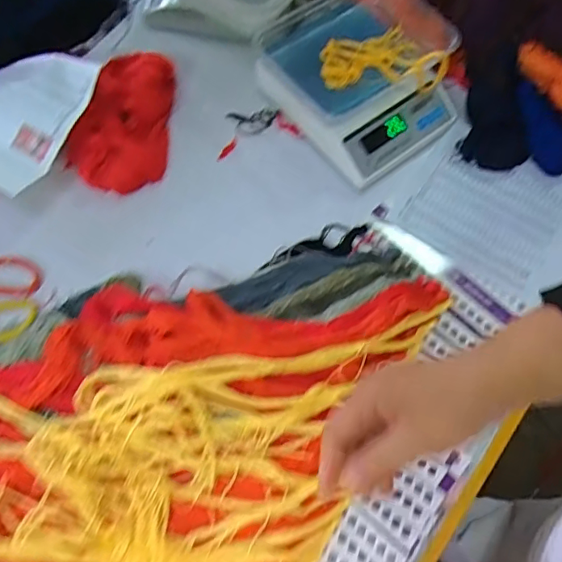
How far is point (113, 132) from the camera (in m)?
0.740
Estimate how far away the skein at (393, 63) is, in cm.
74.1
